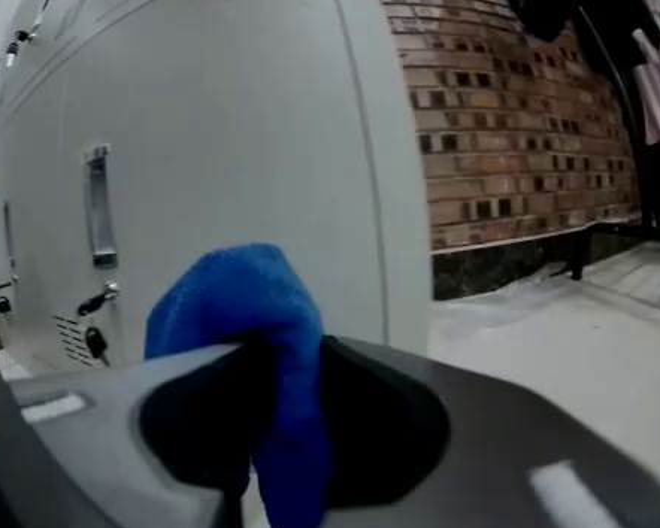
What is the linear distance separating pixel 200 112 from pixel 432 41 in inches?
28.71

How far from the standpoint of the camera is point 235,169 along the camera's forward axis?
0.126 meters

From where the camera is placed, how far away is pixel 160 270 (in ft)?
0.469

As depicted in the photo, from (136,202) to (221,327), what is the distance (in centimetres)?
13.2

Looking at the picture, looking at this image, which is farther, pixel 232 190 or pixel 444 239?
pixel 444 239

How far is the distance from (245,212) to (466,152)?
619mm

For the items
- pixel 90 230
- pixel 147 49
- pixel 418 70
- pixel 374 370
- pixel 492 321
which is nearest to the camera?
pixel 374 370

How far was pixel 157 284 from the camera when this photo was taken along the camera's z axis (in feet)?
0.477

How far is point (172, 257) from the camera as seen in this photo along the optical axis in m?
0.140

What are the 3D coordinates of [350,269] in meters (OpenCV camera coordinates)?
(0.013, 0.003, 0.142)

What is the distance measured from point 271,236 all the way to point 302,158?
2.05 inches

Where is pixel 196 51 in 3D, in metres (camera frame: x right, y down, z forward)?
(-0.095, -0.154, 0.102)

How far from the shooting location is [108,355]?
0.168 meters

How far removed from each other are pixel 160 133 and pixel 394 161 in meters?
0.166

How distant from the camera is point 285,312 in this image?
94 millimetres

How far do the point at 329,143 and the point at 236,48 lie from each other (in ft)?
0.328

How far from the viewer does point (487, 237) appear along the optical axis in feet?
1.846

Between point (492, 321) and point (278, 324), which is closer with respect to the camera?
point (278, 324)

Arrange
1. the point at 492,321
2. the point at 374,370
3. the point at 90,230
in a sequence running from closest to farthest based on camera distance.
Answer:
the point at 374,370 → the point at 90,230 → the point at 492,321

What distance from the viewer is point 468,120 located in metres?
0.492

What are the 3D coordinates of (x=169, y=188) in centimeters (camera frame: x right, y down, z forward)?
(-11.2, -5.0, 12.8)

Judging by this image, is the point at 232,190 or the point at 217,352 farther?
the point at 232,190

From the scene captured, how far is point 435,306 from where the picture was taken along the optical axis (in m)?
0.513
